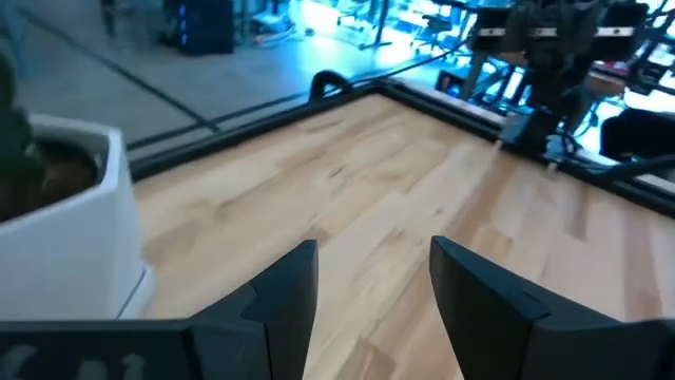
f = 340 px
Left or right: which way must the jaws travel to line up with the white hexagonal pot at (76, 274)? left
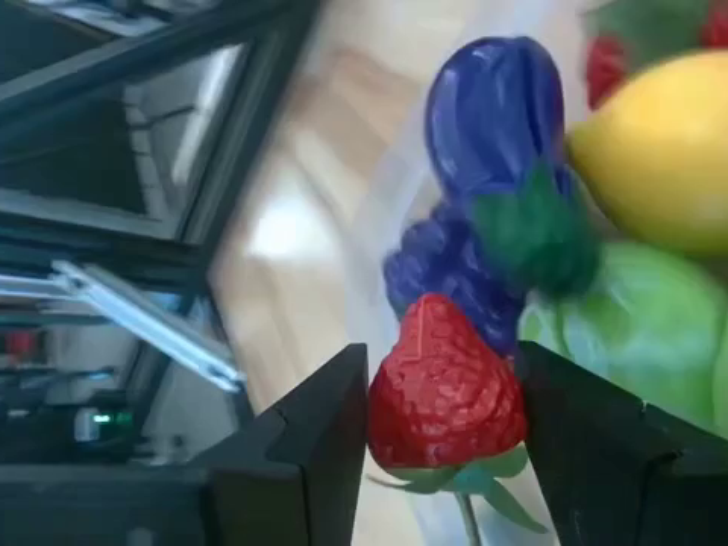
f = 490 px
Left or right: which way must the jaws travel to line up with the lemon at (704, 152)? right
